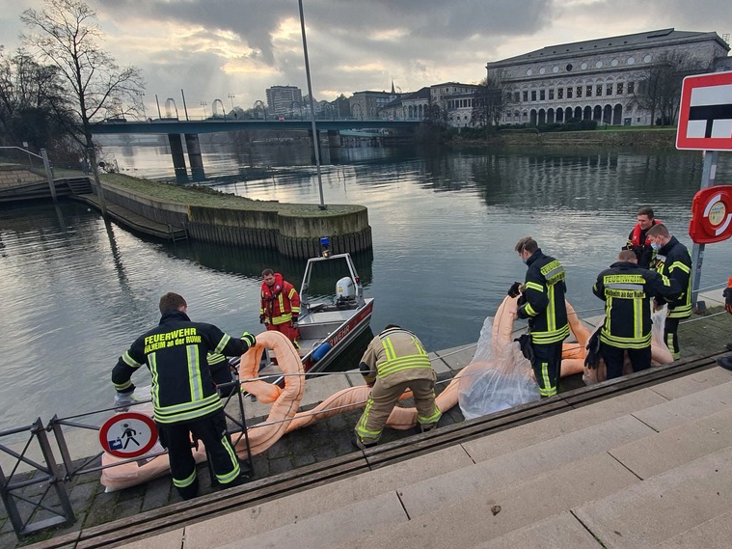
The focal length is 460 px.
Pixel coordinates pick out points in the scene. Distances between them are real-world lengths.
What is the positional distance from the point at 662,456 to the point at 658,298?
8.32 ft

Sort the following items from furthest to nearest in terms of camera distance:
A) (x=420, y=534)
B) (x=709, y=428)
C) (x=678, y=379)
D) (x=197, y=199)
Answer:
(x=197, y=199) → (x=678, y=379) → (x=709, y=428) → (x=420, y=534)

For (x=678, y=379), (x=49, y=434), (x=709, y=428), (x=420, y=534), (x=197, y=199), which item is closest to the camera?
(x=420, y=534)

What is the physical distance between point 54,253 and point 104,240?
9.79 feet

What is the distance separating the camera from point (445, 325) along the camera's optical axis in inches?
489

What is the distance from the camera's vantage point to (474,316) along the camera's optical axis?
41.3 ft

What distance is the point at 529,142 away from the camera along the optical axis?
7544cm

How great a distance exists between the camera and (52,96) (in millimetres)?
47973

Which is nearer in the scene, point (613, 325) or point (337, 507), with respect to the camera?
point (337, 507)

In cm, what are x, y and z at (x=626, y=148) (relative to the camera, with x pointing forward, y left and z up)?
(5890, -3550, 1718)

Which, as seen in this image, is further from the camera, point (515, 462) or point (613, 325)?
point (613, 325)

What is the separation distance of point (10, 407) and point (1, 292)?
940cm

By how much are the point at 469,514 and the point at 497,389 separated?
2.88 meters

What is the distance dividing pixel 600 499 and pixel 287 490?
247cm

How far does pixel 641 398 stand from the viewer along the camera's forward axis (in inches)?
162

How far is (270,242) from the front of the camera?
21.5m

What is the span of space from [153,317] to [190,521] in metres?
12.3

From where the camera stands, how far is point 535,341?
505 centimetres

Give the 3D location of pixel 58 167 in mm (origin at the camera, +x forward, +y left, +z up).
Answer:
(56070, 33747, 11933)

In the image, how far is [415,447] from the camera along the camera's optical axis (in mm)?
4123

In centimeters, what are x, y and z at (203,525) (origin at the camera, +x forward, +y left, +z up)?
(338, 110, -175)

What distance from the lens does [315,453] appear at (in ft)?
16.4

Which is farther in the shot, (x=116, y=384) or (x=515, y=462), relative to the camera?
(x=116, y=384)
